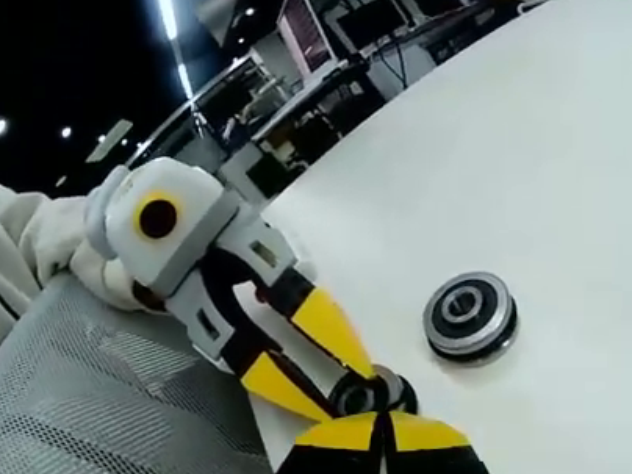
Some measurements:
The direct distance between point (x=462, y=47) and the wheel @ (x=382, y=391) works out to 88.6 in.
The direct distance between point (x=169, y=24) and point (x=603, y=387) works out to 156.6 in.
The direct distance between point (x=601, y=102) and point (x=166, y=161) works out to 12.7 in.
